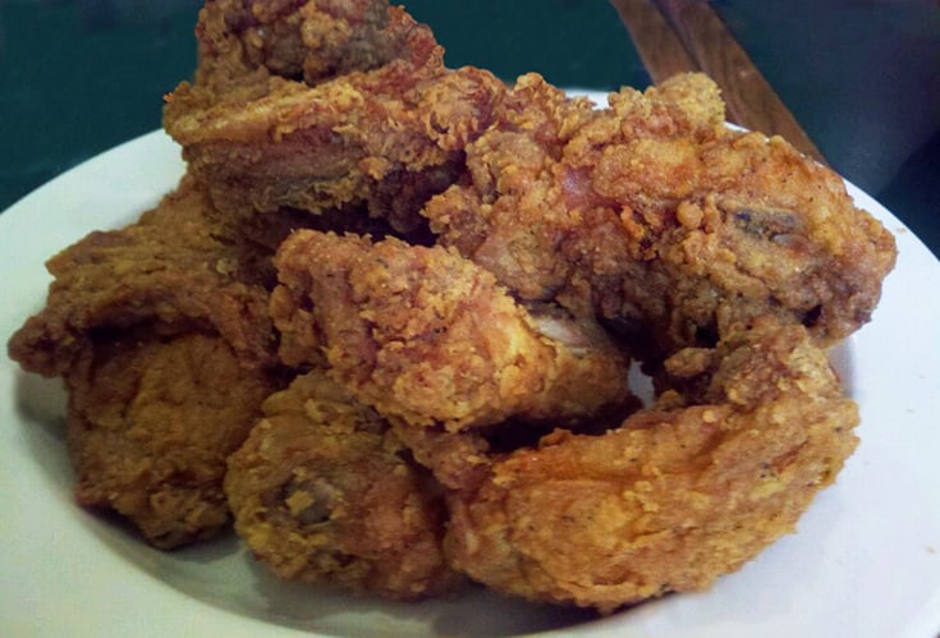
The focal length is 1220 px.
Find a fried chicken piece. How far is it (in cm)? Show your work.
Position in the image: (661, 216)
Endpoints: (435, 197), (892, 266)
Size in pixels = sqrt((892 - 435)^2 + (266 - 197)^2) = 462 px
Actual size ≈ 11.0 cm
Distance = focal length * actual size / size in pixels = 1220 * 11.0 / 462 = 29.0 cm
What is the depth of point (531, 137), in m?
0.30
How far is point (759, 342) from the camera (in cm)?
27.3
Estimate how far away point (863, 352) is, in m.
0.33
